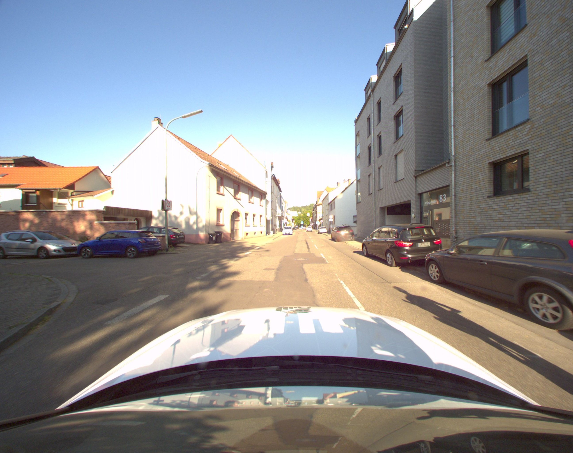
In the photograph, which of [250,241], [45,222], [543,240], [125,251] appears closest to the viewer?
[543,240]

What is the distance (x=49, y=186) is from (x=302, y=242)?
22.8m

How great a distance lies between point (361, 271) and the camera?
298 inches

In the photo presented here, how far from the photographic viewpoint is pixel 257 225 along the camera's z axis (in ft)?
99.0

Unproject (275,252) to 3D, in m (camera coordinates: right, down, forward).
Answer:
(-0.88, 1.62, 12.92)

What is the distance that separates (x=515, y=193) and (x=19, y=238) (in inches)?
878

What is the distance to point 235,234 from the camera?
2442 centimetres

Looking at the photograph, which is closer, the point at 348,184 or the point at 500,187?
the point at 500,187

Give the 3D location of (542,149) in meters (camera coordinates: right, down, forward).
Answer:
(7.24, -2.14, 6.17)

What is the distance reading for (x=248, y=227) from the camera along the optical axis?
2716 cm

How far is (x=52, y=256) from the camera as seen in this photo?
1201 cm

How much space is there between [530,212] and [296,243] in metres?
14.6

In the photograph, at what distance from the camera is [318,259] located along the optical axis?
9880 millimetres

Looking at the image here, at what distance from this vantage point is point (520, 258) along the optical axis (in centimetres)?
381

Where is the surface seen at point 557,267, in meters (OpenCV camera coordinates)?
(3.98, 0.62, 3.19)

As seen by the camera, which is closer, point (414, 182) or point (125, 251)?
point (125, 251)

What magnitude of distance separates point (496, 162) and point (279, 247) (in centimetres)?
1226

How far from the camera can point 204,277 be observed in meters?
6.58

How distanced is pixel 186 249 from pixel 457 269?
14.6 m

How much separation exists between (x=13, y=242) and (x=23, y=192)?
13703 millimetres

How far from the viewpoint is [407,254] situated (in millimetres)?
7660

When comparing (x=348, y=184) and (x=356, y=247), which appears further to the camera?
(x=348, y=184)

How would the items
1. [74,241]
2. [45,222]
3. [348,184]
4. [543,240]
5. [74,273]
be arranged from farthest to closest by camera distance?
[348,184] → [45,222] → [74,241] → [74,273] → [543,240]
